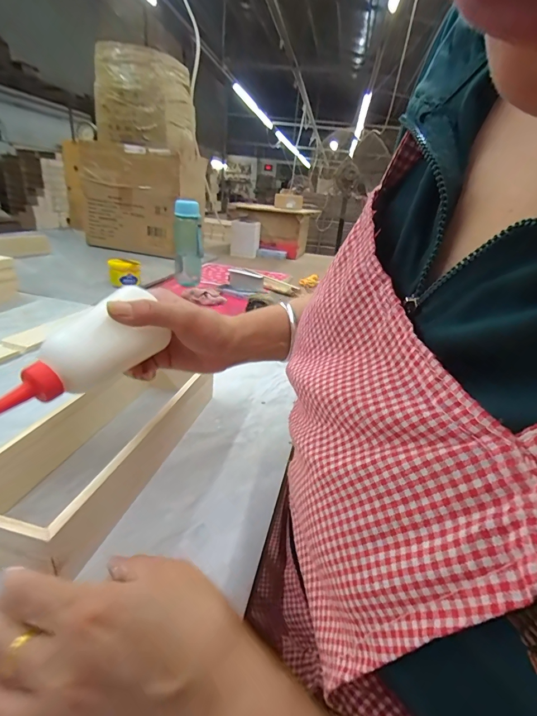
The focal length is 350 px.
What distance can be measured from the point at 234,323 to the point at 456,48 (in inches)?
9.48

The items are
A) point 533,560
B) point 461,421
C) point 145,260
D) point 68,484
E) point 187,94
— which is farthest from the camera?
point 187,94

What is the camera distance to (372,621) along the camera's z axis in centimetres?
12.5

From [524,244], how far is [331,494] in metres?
0.114

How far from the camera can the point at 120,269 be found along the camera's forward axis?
88.9 cm

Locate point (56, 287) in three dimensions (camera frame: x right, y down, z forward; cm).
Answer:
(-52.7, -17.4, 87.9)

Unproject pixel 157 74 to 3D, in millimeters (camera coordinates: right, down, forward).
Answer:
(-443, -1131, 1412)

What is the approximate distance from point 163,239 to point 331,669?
1327 millimetres

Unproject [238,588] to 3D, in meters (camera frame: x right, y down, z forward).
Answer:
(-0.022, 0.173, 0.265)

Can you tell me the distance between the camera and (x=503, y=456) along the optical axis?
99 millimetres

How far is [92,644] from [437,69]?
0.315m

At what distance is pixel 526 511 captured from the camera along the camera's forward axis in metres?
0.090

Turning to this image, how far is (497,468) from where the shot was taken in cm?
10.0

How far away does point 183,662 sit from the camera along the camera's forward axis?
167 mm

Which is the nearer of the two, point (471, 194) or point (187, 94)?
point (471, 194)

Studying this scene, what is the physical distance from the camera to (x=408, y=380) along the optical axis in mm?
140

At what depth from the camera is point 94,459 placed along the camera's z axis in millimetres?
368

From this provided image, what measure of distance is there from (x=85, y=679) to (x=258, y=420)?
30.7cm

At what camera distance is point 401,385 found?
0.463 feet

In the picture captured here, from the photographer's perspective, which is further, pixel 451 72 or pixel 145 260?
pixel 145 260

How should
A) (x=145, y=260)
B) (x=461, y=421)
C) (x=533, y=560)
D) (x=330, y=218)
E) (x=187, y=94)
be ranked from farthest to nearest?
1. (x=330, y=218)
2. (x=187, y=94)
3. (x=145, y=260)
4. (x=461, y=421)
5. (x=533, y=560)

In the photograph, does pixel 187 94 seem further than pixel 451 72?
Yes
